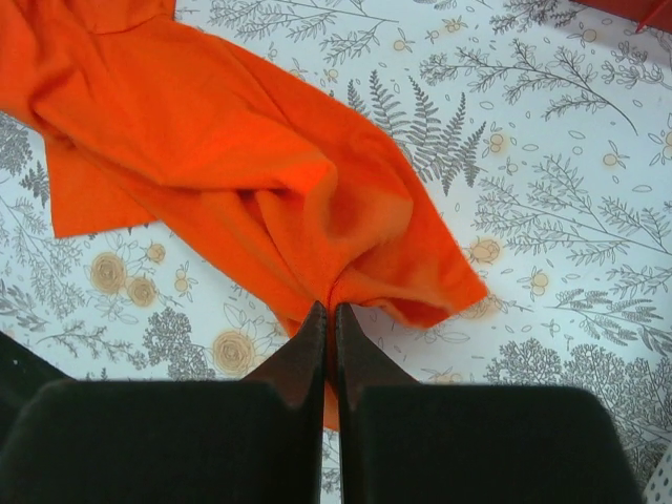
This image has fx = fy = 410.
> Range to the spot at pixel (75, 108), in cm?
From where the picture was taken, the spot at pixel (75, 108) is about 36.6 centimeters away.
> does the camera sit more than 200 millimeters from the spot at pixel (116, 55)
yes
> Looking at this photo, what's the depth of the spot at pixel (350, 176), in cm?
The spot at pixel (350, 176) lies at roughly 31.4 centimeters from the camera.
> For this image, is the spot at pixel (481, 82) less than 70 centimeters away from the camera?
yes
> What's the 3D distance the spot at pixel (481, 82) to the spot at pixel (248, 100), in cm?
The estimated distance from the spot at pixel (248, 100) to the spot at pixel (481, 82) is 18.4 centimeters.
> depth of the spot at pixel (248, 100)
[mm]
The spot at pixel (248, 100) is at a depth of 338 millimeters.
